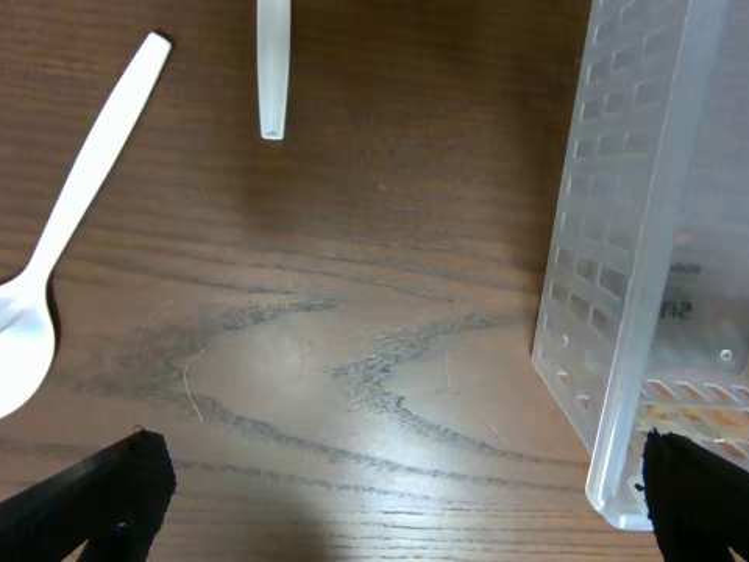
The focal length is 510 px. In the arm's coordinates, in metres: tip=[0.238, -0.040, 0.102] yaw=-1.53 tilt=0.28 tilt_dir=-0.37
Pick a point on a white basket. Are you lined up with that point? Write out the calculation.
White basket: at (726, 225)
Going straight down, the gripper lands at: (368, 309)
Offset right in the image: about 0.151 m
Offset up in the image: about 0.035 m
Image right, in the arm's axes = (cos(yaw), sin(yaw)) = (cos(-1.53), sin(-1.53)) = (0.041, -0.999)
Image up, in the arm's axes = (-sin(yaw), cos(yaw)) = (0.999, 0.041)
Move = offset right * image right + offset up * image up = 0.151 * (0.041, -0.999) + 0.035 * (0.999, 0.041) = (0.041, -0.149) m
Goal = tip + move = (0.238, -0.040) + (0.041, -0.149) = (0.279, -0.189) m
Length of the move = sqrt(0.041^2 + (-0.149)^2) = 0.155 m
Lined up (within 0.02 m)? 0.155 >= 0.02, so no
